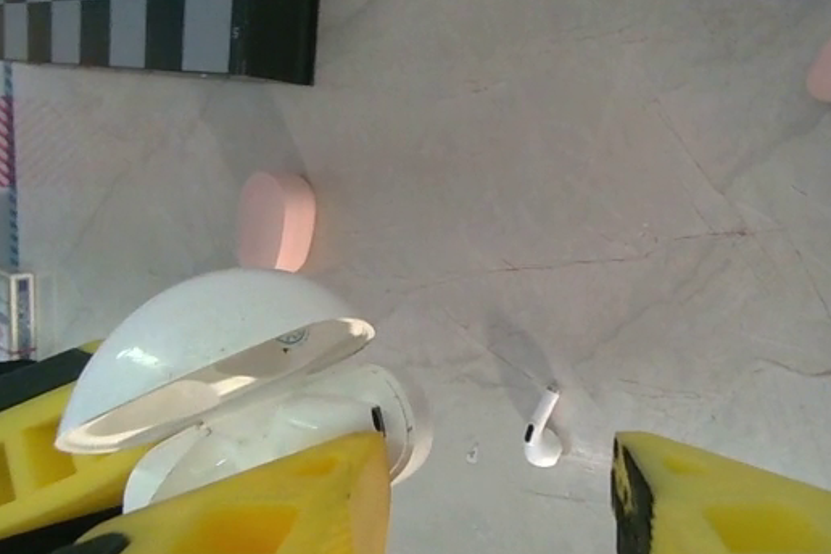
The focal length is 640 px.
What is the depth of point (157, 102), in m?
0.430
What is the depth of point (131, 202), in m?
0.456
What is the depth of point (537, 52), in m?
0.264
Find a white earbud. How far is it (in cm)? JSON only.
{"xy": [545, 448], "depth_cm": 26.3}
